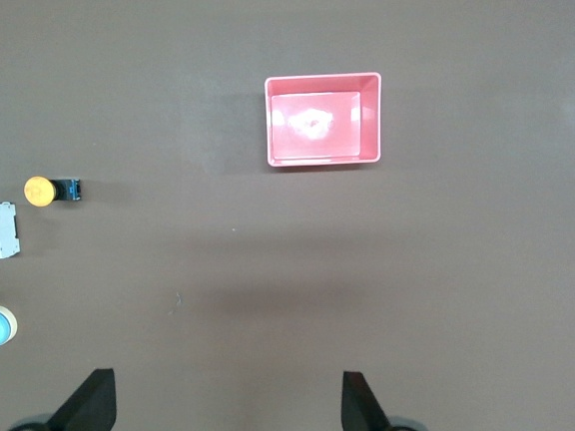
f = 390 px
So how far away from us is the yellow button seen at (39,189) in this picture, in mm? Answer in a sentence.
The camera is separated from the yellow button seen at (39,189) by 494 millimetres.
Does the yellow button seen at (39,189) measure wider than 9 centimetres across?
No
